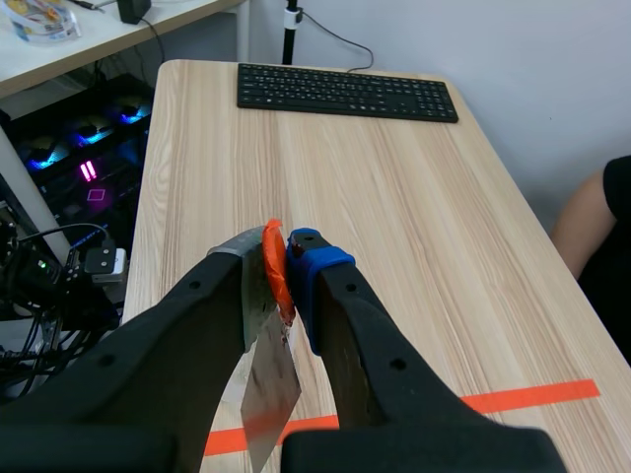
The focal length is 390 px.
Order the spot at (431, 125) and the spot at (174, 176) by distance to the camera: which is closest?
spot at (174, 176)
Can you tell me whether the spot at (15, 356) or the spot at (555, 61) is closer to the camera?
spot at (15, 356)
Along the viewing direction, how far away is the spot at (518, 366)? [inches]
17.8
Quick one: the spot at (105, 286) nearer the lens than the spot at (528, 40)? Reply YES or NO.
YES
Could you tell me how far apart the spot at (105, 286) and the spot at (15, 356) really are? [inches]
6.5
